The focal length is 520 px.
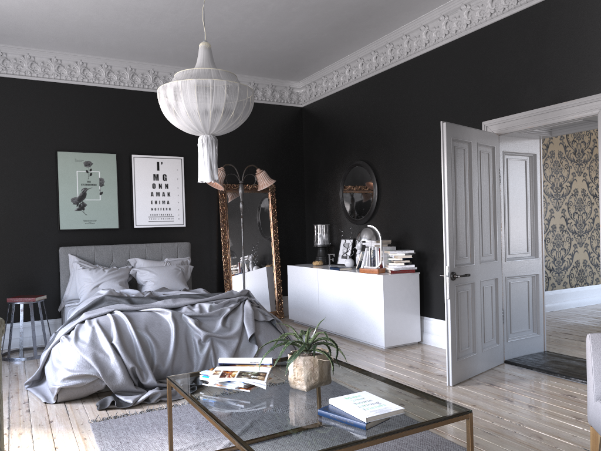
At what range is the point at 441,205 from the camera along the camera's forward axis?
20.0 ft

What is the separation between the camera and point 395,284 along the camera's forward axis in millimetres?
6152

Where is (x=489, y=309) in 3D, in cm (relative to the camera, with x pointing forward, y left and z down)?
(522, -190, 74)

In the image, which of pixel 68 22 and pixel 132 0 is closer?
pixel 132 0

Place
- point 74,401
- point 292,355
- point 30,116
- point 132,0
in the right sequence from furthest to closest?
point 30,116 > point 132,0 > point 74,401 > point 292,355

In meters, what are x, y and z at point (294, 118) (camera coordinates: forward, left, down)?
(8.83, 0.09, -1.98)

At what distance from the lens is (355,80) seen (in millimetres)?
7494

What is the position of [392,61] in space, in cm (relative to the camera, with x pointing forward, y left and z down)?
(675, -119, -225)

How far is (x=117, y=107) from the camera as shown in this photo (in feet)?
24.3

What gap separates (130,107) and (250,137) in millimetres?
1894

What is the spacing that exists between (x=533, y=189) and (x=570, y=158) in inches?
146

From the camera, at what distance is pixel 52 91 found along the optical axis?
23.0 ft

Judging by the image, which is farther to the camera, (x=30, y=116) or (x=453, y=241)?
(x=30, y=116)

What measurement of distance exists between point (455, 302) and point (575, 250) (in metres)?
5.23

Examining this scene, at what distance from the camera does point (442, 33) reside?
5921mm

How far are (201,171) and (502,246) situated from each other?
127 inches

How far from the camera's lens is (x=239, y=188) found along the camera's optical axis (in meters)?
7.60

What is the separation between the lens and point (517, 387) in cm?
460

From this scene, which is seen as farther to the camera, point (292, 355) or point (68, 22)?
point (68, 22)

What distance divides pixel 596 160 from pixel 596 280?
2110 mm

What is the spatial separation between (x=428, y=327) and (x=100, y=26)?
5.31 meters

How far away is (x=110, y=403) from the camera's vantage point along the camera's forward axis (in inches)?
169

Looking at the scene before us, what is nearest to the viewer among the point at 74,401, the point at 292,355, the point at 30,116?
the point at 292,355
